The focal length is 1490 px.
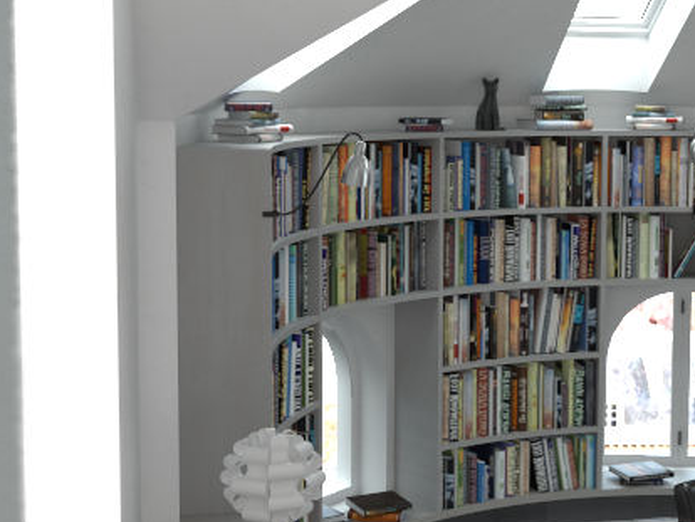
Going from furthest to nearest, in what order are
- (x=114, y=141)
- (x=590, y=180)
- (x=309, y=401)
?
(x=590, y=180)
(x=309, y=401)
(x=114, y=141)

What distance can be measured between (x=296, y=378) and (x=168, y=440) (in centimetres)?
113

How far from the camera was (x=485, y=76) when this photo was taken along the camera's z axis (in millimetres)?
7380

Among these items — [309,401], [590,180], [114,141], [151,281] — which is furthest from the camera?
[590,180]

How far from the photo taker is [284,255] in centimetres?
628

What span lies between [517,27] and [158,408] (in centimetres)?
275

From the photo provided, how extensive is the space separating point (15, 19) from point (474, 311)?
5.02 m

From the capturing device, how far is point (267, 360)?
18.5 feet

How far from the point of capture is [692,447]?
1317 inches

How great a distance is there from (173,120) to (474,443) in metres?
2.93

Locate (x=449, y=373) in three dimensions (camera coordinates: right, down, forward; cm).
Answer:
(51, 56, 740)

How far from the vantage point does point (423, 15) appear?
6.54 meters

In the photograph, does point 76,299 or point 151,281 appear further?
point 151,281

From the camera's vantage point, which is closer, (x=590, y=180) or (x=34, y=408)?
(x=34, y=408)

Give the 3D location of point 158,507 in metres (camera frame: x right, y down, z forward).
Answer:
(-0.66, 0.87, 5.39)

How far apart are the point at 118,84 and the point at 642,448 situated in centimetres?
3154

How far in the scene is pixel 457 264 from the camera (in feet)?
24.2

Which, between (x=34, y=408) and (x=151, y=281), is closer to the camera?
(x=34, y=408)

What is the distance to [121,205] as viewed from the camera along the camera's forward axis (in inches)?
119

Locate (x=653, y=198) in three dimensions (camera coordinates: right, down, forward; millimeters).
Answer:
(1585, -321, 7596)

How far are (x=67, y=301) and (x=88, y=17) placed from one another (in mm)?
489

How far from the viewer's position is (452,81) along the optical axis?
733 centimetres

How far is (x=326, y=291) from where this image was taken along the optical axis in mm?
6682
